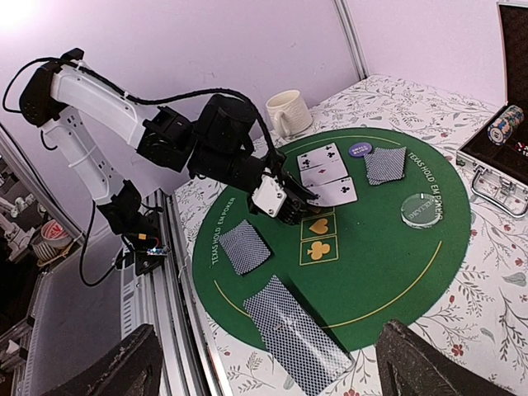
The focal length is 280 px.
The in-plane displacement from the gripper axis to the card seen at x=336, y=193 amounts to 12.0 cm right and 10.7 cm down.
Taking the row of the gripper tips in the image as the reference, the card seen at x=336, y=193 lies above it.
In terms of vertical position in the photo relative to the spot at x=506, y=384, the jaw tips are further up.
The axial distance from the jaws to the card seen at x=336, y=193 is 36.1 cm.
